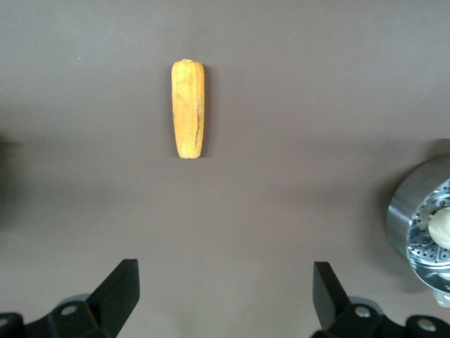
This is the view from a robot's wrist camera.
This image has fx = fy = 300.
Query: how far to strafe and how far to raise or lower to aim at the corn located at 187,72
Roughly is fine. Answer in a sentence.
Result: In the plane at right angles to the fingers, the tool must move to align with the corn located at 187,72 by 3 inches left and 6 inches up.
Query: Would the gripper have to move left or right to meet the perforated steel steamer pot located at 430,180? Answer in a sentence.
Result: The side of the gripper that the perforated steel steamer pot located at 430,180 is on is the right.
Query: How far forward along the tool axis does the perforated steel steamer pot located at 430,180 sit relative to the gripper's fingertips? Roughly is fine. Answer in a sentence.
Result: The fingertips would come level with the perforated steel steamer pot located at 430,180 after a forward move of 12 inches.
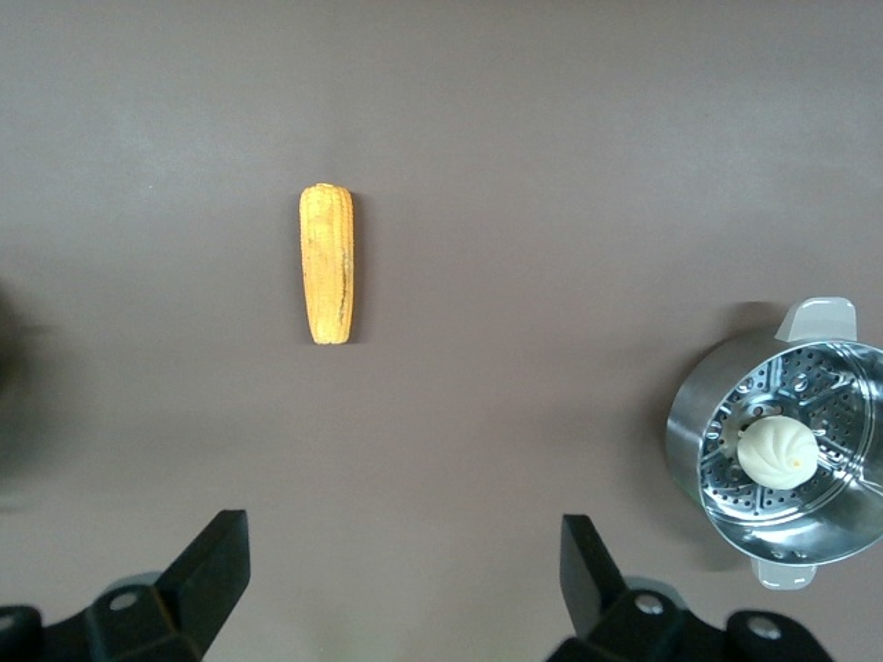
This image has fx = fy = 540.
Query: how far to strafe and how far to raise or lower to aim at the corn located at 326,203
Roughly is fine. Answer in a sentence.
Result: In the plane at right angles to the fingers, the tool must move to align with the corn located at 326,203 by 4 inches left and 6 inches up.
Query: How far forward along the tool axis does the corn located at 326,203 sit relative to the gripper's fingertips? Roughly is fine. Answer in a sentence.
Result: The fingertips would come level with the corn located at 326,203 after a forward move of 14 inches.
